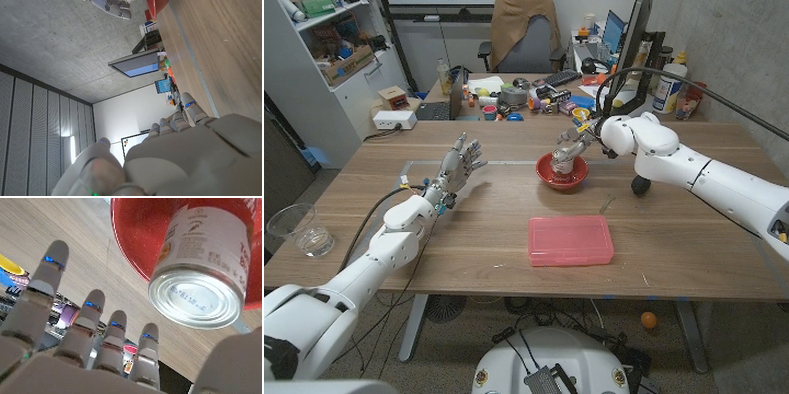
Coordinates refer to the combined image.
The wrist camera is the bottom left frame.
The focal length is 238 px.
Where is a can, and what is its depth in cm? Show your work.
Position in the image: (209, 253)
Endpoints: (164, 239), (251, 250)
Size in the image = √((251 − 164)² + (250 − 239)²) = 88 px
Actual size ≈ 5.5 cm
Depth = focal length × actual size ÷ size in the image = 238 × 5.5 ÷ 88 = 14.9 cm
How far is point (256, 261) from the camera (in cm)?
21.8
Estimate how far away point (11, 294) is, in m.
0.770
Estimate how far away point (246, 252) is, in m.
0.149
